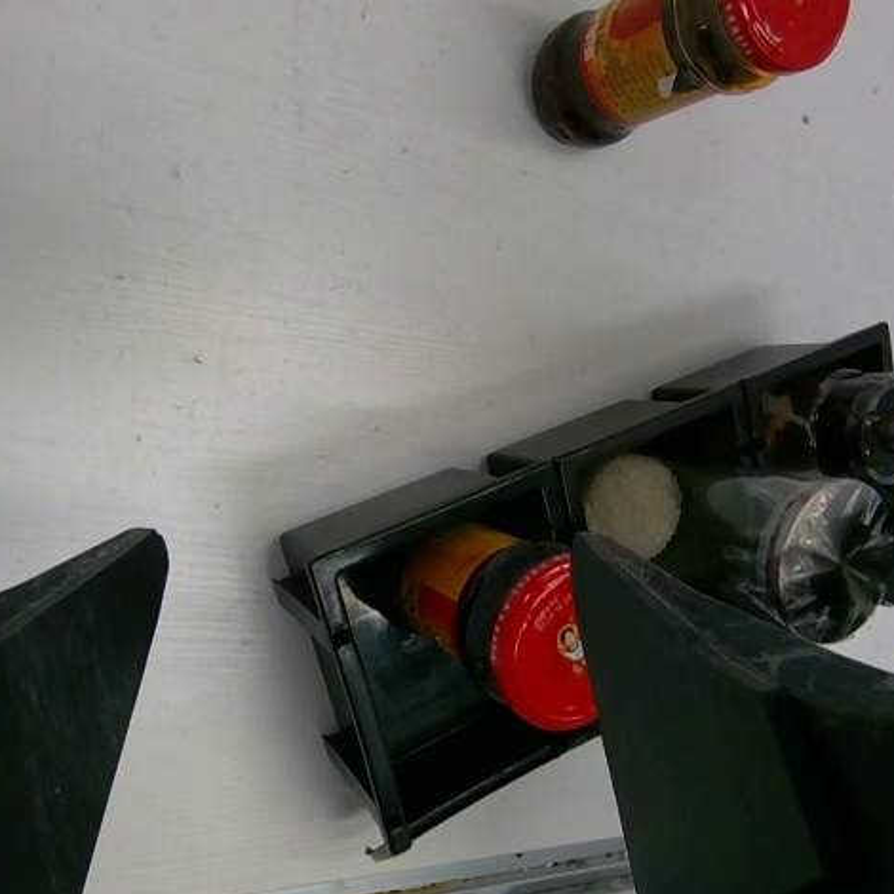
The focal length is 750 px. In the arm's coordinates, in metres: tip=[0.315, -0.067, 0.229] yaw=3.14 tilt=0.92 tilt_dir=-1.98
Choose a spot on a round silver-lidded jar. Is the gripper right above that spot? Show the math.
Round silver-lidded jar: pixel (824, 556)
Spot straight below the gripper: (169, 472)
Offset right in the image: about 0.225 m
Offset up in the image: about -0.031 m
Image right, in the arm's axes = (cos(yaw), sin(yaw)) = (cos(3.14), sin(3.14)) = (-1.000, 0.002)
Image up, in the arm's axes = (-sin(yaw), cos(yaw)) = (-0.002, -1.000)
Move = offset right * image right + offset up * image up = 0.225 * (-1.000, 0.002) + (-0.031) * (-0.002, -1.000) = (-0.225, 0.031) m
Goal = tip + move = (0.315, -0.067) + (-0.225, 0.031) = (0.090, -0.036) m
Length of the move = sqrt((-0.225)^2 + 0.031^2) = 0.227 m
Lined up (within 0.02 m)? 0.227 >= 0.02, so no
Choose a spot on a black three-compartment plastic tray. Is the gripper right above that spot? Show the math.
Black three-compartment plastic tray: pixel (368, 761)
Spot straight below the gripper: (169, 472)
Offset right in the image: about 0.064 m
Offset up in the image: about -0.117 m
Image right, in the arm's axes = (cos(yaw), sin(yaw)) = (cos(3.14), sin(3.14)) = (-1.000, 0.002)
Image up, in the arm's axes = (-sin(yaw), cos(yaw)) = (-0.002, -1.000)
Move = offset right * image right + offset up * image up = 0.064 * (-1.000, 0.002) + (-0.117) * (-0.002, -1.000) = (-0.064, 0.117) m
Goal = tip + move = (0.315, -0.067) + (-0.064, 0.117) = (0.251, 0.050) m
Length of the move = sqrt((-0.064)^2 + 0.117^2) = 0.133 m
Lined up (within 0.02 m)? 0.133 >= 0.02, so no
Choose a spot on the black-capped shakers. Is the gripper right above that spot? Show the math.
Black-capped shakers: pixel (881, 423)
Spot straight below the gripper: (169, 472)
Offset right in the image: about 0.321 m
Offset up in the image: about 0.022 m
Image right, in the arm's axes = (cos(yaw), sin(yaw)) = (cos(3.14), sin(3.14)) = (-1.000, 0.002)
Image up, in the arm's axes = (-sin(yaw), cos(yaw)) = (-0.002, -1.000)
Move = offset right * image right + offset up * image up = 0.321 * (-1.000, 0.002) + 0.022 * (-0.002, -1.000) = (-0.321, -0.021) m
Goal = tip + move = (0.315, -0.067) + (-0.321, -0.021) = (-0.006, -0.088) m
Length of the move = sqrt((-0.321)^2 + (-0.021)^2) = 0.322 m
Lined up (within 0.02 m)? 0.322 >= 0.02, so no
